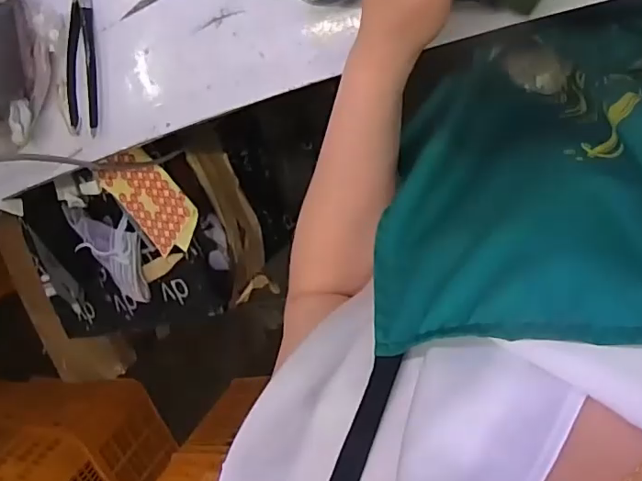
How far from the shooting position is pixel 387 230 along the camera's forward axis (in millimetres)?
328

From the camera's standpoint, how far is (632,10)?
0.450m

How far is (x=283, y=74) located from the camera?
1.433ft

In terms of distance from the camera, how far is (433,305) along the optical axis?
0.848 feet

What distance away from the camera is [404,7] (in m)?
0.301

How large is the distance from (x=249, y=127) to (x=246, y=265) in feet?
0.761

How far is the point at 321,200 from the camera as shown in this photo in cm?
40.9

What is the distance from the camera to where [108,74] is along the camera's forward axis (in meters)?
0.520

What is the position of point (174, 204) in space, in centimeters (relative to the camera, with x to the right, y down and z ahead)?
(-18.4, -3.5, 68.1)

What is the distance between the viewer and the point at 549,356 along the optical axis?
0.209 m

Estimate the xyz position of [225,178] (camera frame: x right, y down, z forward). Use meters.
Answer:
(-0.140, -0.080, 0.801)

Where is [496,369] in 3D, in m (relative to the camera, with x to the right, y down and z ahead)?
(0.067, 0.054, 0.218)

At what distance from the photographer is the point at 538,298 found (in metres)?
0.228
